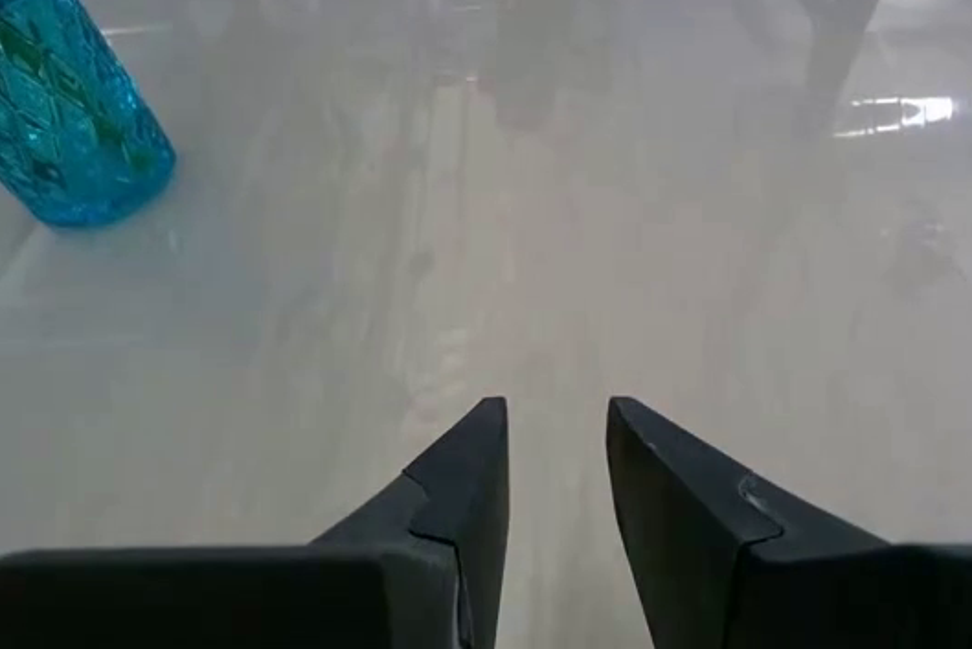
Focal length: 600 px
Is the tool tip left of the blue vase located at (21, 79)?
Nope
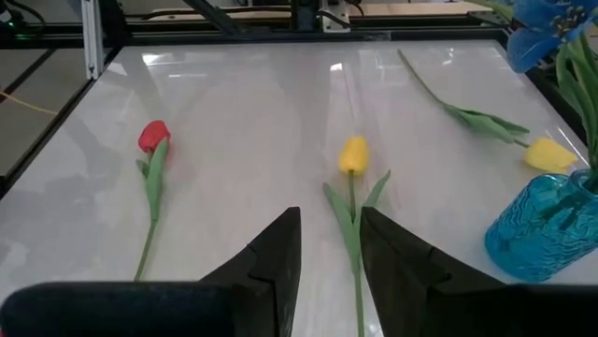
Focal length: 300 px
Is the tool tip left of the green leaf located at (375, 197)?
Yep
